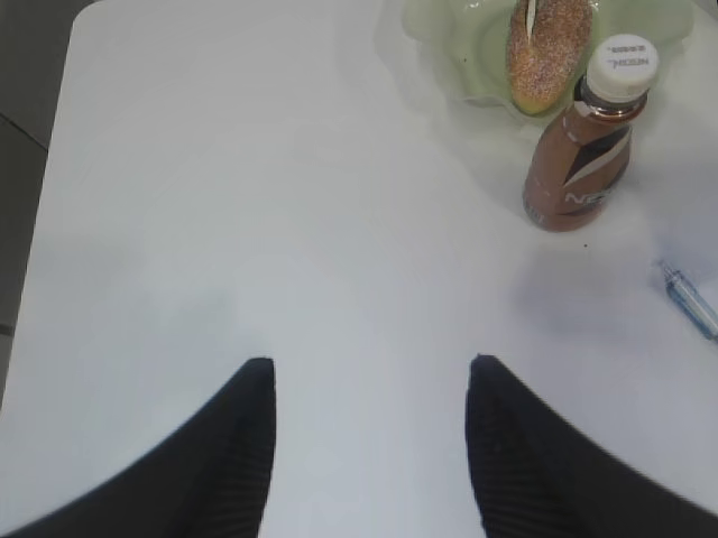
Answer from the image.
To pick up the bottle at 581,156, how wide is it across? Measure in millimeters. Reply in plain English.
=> The bottle at 581,156 is roughly 49 mm across.
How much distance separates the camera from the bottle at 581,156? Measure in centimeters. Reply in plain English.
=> The camera sees the bottle at 581,156 at a depth of 32.9 cm.
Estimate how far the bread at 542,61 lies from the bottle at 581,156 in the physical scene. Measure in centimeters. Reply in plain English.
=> Taking depth into account, the bottle at 581,156 and the bread at 542,61 are 12.3 cm apart.
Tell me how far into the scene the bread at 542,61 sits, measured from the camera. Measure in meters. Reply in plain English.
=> Relative to the camera, the bread at 542,61 sits at a depth of 0.417 m.
